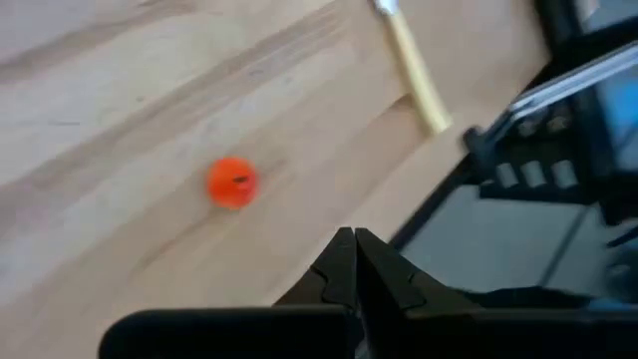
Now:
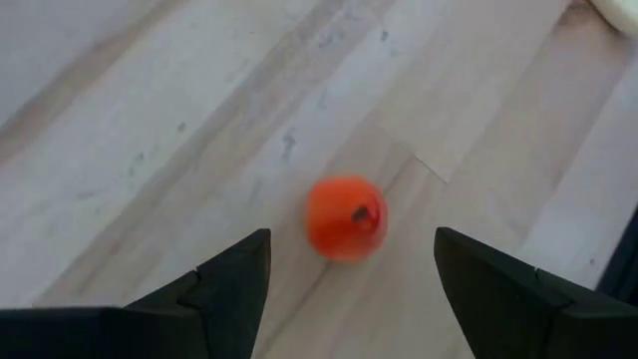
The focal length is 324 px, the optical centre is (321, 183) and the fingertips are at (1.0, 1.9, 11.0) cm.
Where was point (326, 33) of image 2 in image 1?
[254, 66]
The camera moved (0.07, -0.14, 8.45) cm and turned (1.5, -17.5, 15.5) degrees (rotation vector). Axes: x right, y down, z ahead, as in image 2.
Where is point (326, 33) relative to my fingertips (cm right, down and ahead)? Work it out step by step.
Same point in image 1: (254, 66)
Lens distortion: small
Without the rotation = (254, 66) rotated by (-1.5, 17.5, -15.5) degrees = (326, 87)
Disparity in y = 87 - 33 = 54 px
Pixels from centre = 87 - 183 = -96 px
Depth = (focal length * move down - pixels from centre * move ahead) / disparity = (324 * (-0.14) - (-96) * 8.45) / 54 = (-45.36 - (-811.2)) / 54 = 765.84 / 54 = 14.2 cm
Right of the camera = (x - centre x) * depth / focal length = (326 - 321) * 14.2 / 324 = 0.2 cm
Down from the camera = (y - centre y) * depth / focal length = (33 - 183) * 14.2 / 324 = -6.6 cm
Offset = (right, down, depth) - fingertips = (0.2, -6.6, 14.2) - (1.0, 1.9, 11.0) = (-0.8, -8.5, 3.2) cm
Is that point where the fingertips would close? no
